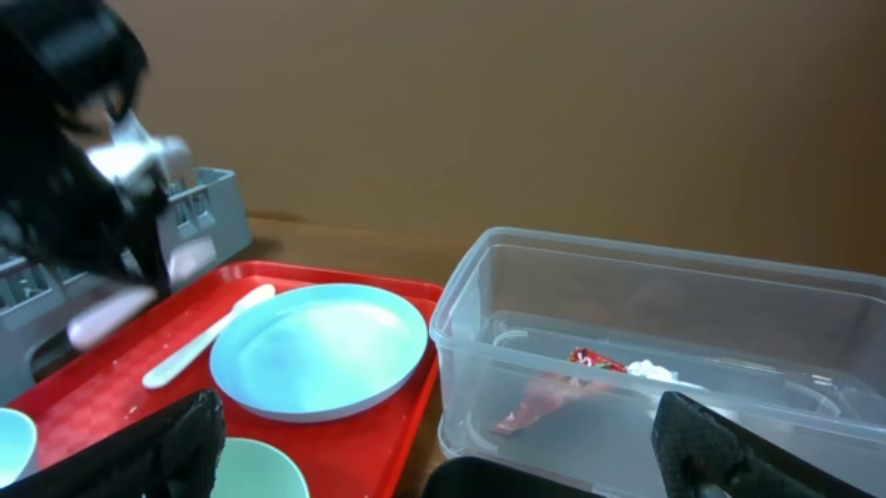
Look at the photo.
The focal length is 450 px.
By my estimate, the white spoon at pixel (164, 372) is 0.370 metres from the camera.
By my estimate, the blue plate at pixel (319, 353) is 0.397 metres from the camera.
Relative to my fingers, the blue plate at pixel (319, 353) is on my left.
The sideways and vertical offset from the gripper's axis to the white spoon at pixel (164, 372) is 0.230 metres to the left and 0.178 metres down.
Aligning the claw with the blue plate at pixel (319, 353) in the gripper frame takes 0.108 metres to the left and 0.179 metres down.
